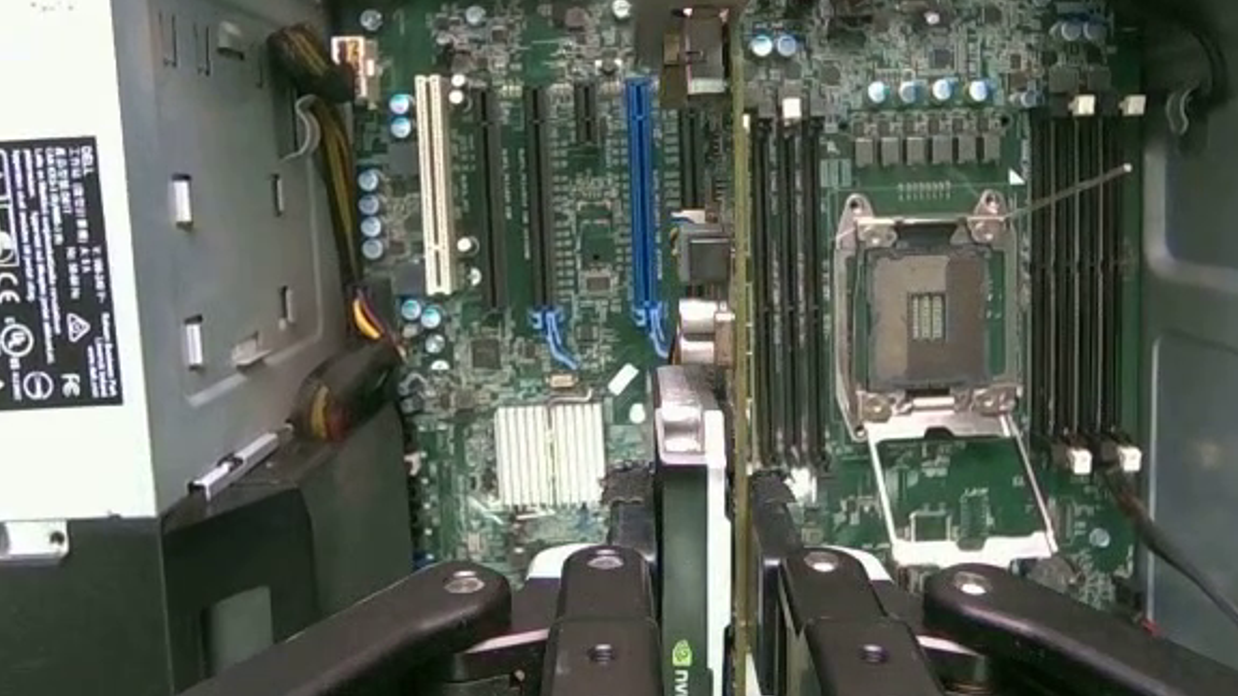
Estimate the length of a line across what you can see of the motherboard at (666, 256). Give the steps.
Real size ≈ 31.7 cm
Edge pixels: (364, 256), (1135, 256)
Size in pixels = 1135 - 364 = 771 px
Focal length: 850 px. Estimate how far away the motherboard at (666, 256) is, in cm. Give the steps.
Distance = focal length × real size / size in pixels = 850 × 31.7 / 771 = 34.9 cm
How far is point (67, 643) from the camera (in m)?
0.204
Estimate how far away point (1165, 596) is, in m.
0.345
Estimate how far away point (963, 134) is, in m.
0.343
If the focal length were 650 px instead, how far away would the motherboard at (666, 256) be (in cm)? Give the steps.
Distance = focal length × real size / size in pixels = 650 × 31.7 / 771 = 26.7 cm
